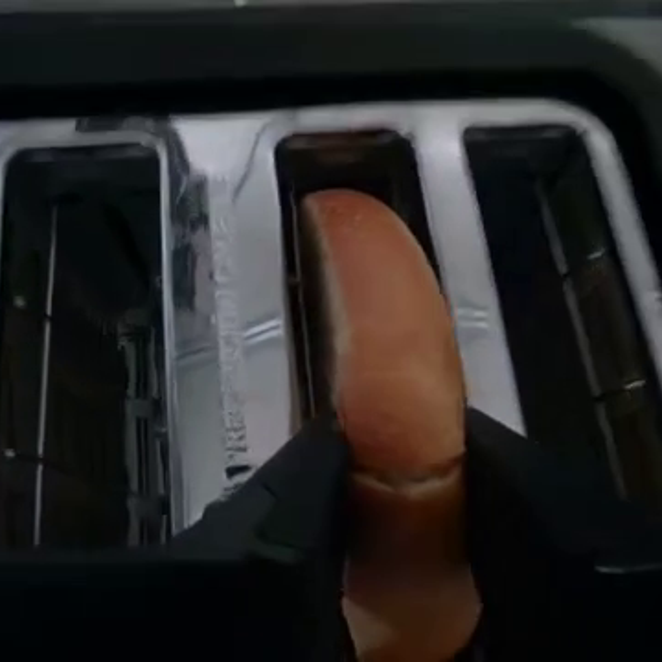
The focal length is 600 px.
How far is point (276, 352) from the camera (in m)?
0.118
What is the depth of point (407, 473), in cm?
9.0
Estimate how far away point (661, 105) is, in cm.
13.9
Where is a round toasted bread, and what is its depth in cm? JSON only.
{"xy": [388, 368], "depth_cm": 9.6}
